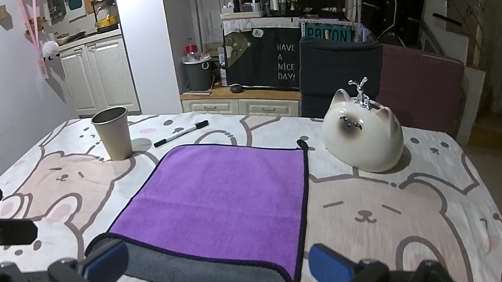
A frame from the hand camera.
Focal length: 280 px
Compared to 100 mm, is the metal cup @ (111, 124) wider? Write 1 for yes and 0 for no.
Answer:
0
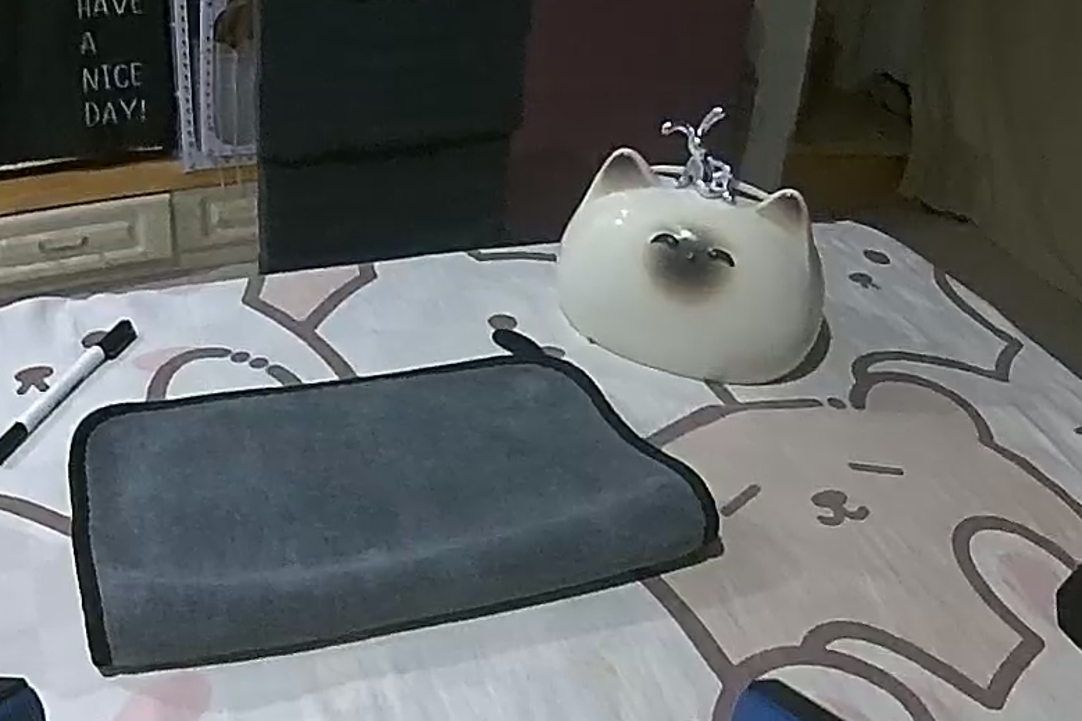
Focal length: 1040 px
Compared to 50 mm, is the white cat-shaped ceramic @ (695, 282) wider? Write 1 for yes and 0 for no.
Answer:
1
